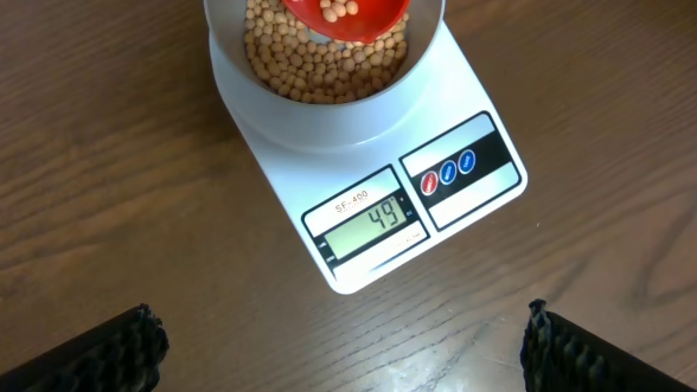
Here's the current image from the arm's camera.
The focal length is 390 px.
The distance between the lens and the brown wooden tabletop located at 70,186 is 10 inches.
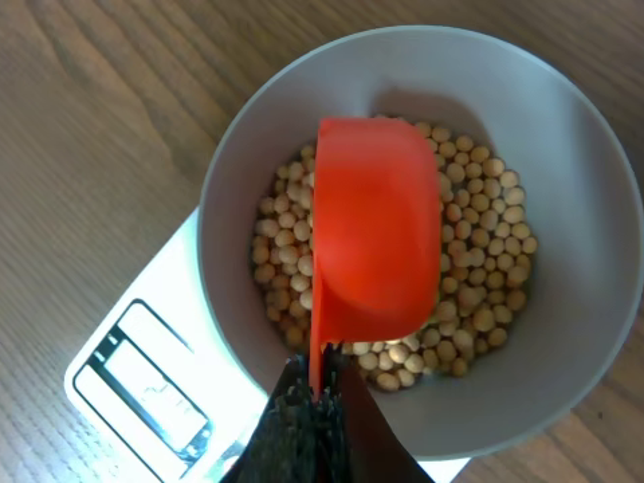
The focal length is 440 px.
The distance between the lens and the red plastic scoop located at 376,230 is 4 inches.
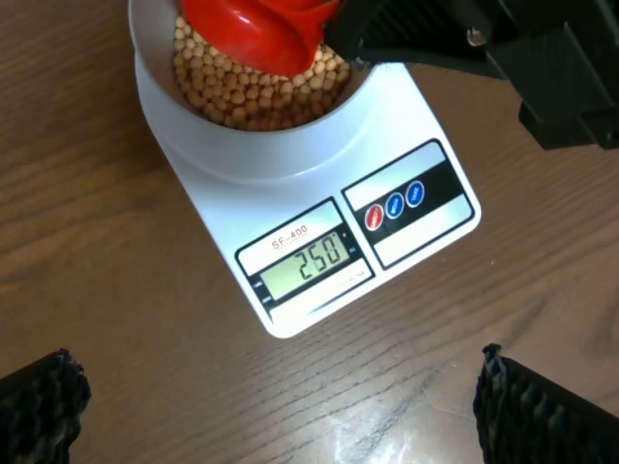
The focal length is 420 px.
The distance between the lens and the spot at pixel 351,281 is 10 inches.
